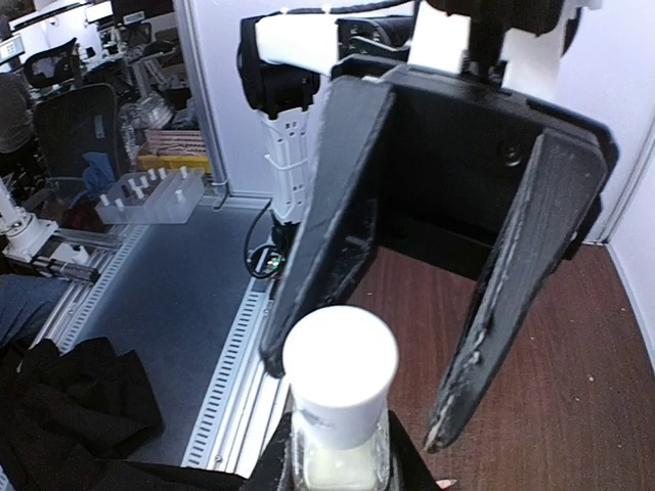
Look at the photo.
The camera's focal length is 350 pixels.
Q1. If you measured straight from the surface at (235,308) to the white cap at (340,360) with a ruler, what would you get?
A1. The distance is about 24.0 inches.

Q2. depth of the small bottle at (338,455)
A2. Depth: 2.3 inches.

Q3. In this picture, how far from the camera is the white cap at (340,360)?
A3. I'd estimate 1.7 inches.

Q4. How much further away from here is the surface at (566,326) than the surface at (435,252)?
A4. About 16.7 inches.

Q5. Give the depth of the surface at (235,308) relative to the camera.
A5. It's about 24.3 inches away.

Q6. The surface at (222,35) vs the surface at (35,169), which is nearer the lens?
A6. The nearer one is the surface at (222,35).

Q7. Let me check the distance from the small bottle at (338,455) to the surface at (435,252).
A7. About 3.4 inches.

